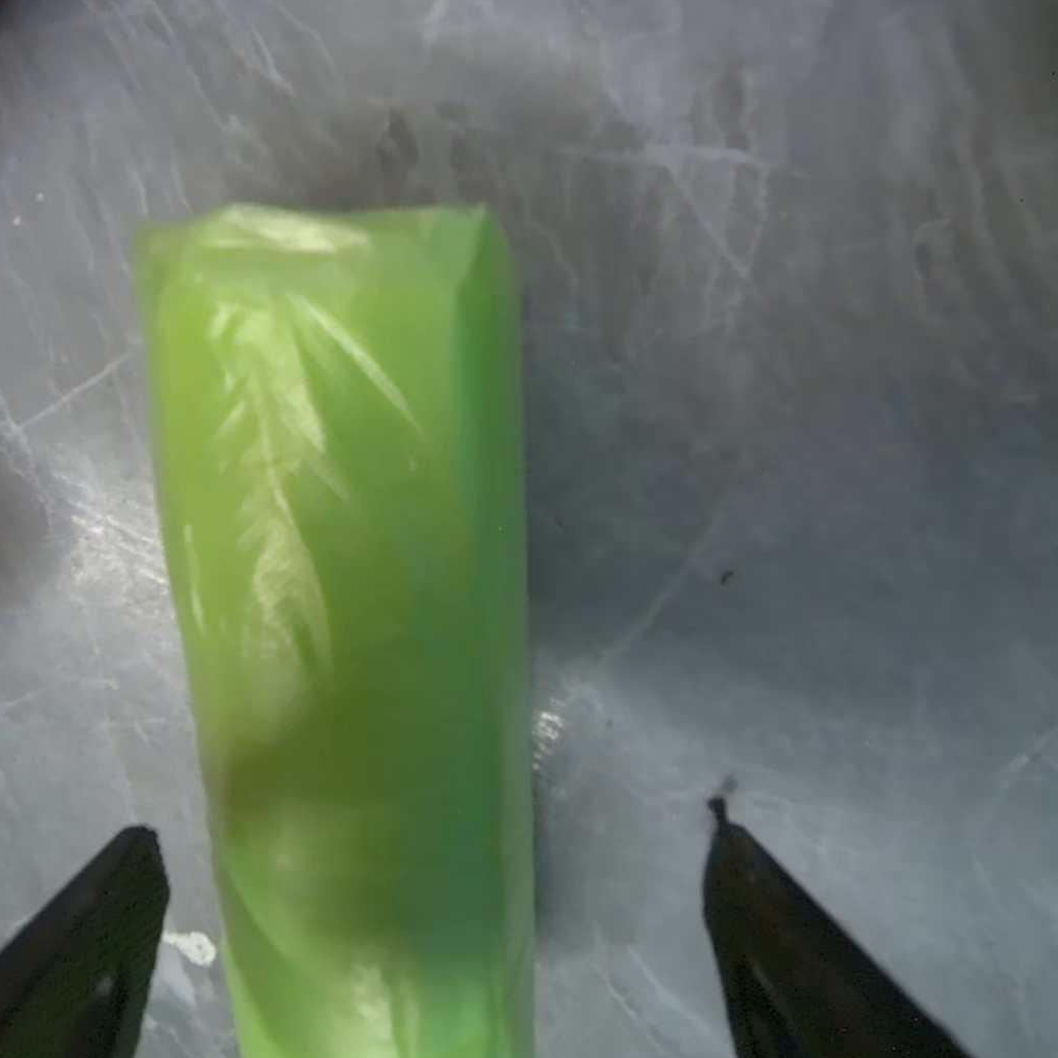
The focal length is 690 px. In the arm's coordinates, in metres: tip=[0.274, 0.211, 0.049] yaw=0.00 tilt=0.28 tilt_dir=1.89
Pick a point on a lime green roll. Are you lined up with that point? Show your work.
Lime green roll: at (329, 332)
Going straight down, the gripper lands at: (432, 864)
Offset right in the image ≈ -0.011 m
Offset up in the image ≈ 0.067 m
Image right, in the arm's axes = (cos(yaw), sin(yaw)) = (cos(0.00), sin(0.00)) = (1.000, 0.000)
Image up, in the arm's axes = (-sin(yaw), cos(yaw)) = (0.000, 1.000)
Move = offset right × image right + offset up × image up = -0.011 × (1.000, 0.000) + 0.067 × (0.000, 1.000) = (-0.011, 0.067) m
New position = tip + move = (0.274, 0.211) + (-0.011, 0.067) = (0.263, 0.278) m
Distance to move = √((-0.011)² + 0.067²) = 0.068 m
Lined up (within 0.02 m)? 0.068 ≥ 0.02, so no
